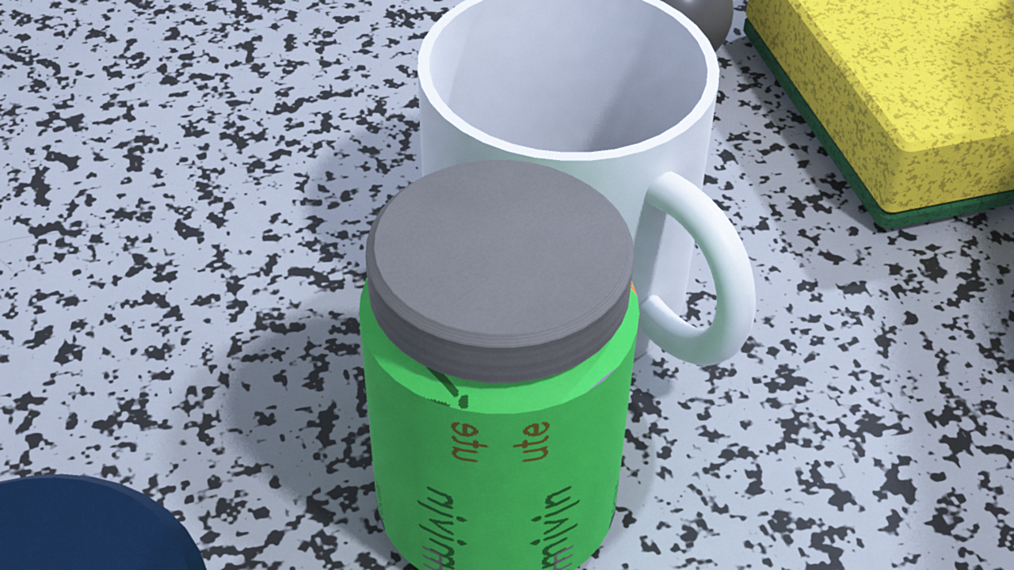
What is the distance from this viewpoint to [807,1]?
0.462 metres

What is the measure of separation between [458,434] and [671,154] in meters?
0.099

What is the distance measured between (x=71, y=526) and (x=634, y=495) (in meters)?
0.144

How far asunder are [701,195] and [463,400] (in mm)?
92

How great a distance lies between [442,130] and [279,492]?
0.347 ft

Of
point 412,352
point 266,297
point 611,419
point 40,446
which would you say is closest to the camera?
point 412,352

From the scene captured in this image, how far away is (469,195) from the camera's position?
0.997ft

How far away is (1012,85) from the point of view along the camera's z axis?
0.431 m

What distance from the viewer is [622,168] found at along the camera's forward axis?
34.0 centimetres

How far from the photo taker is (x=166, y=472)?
368 mm

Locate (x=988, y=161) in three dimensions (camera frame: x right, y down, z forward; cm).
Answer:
(15.0, -3.8, 42.4)

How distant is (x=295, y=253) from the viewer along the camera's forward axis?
42.7 cm

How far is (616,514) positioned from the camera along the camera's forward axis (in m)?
0.360

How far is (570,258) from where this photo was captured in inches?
11.43

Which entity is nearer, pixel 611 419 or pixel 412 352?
pixel 412 352

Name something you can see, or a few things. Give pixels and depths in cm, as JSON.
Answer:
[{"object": "jar", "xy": [497, 366], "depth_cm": 27.9}]

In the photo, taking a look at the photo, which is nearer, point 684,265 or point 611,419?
point 611,419

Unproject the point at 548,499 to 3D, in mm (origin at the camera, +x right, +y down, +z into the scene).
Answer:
(10, 49, 312)
